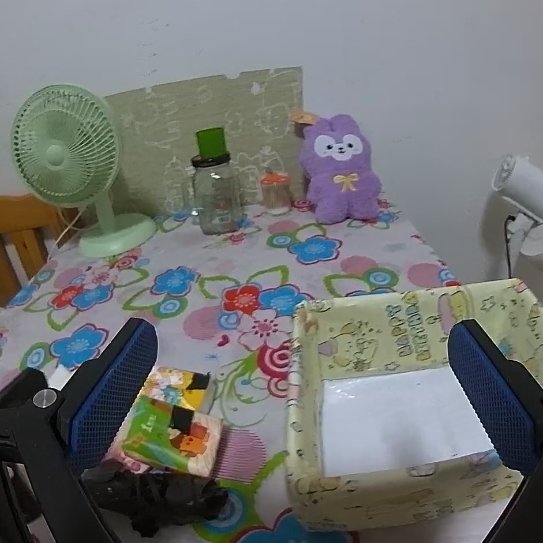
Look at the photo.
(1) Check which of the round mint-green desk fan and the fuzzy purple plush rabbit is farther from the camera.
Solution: The fuzzy purple plush rabbit
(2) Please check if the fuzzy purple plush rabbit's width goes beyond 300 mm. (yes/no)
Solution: No
